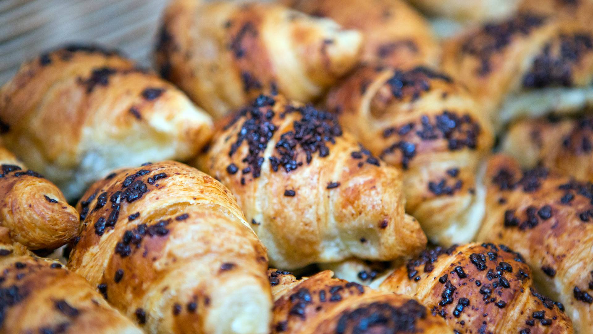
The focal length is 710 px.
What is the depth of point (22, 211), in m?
0.263
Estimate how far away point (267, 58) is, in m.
0.348
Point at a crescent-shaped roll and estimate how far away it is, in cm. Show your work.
Pixel: (310, 186)
Endpoints: (221, 129), (415, 252)
Apparent size = sqrt((415 - 221)^2 + (252 - 129)^2) = 230 px
Actual size: about 9.5 cm
Distance from the camera = focal length * actual size / apparent size = 710 * 9.5 / 230 = 29.3 cm
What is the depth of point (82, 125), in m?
0.321
